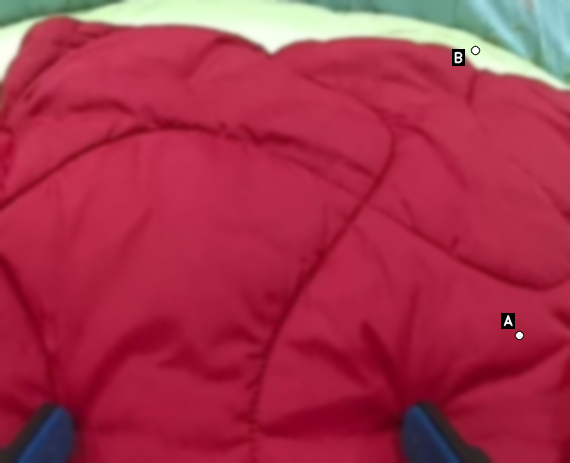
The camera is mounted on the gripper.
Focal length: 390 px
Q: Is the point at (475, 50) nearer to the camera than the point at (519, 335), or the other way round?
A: I'd say the point at (519, 335).
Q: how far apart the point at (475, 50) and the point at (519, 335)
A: Close to 57.3 centimetres.
